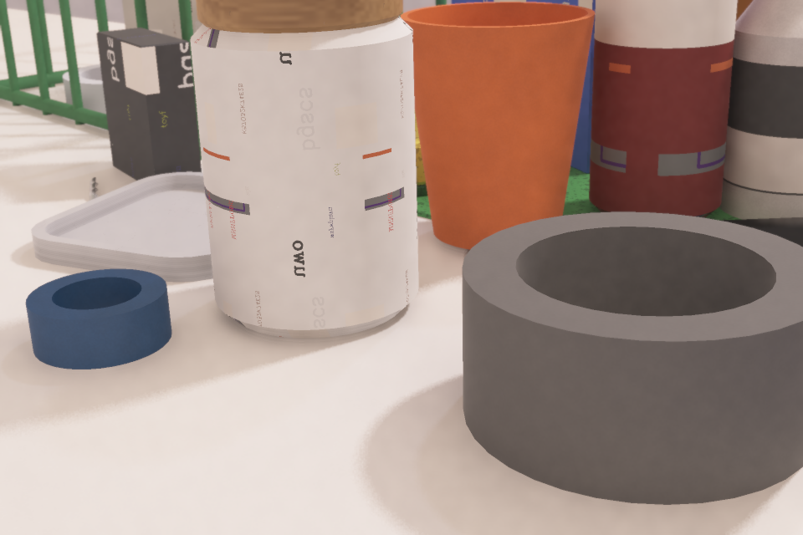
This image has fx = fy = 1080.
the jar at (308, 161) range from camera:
368 millimetres.
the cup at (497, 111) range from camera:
443 millimetres.
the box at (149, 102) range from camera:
565 millimetres.
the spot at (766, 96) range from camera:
480 millimetres.
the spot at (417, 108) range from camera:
469 millimetres.
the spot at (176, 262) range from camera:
452 millimetres.
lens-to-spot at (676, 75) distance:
467 millimetres.
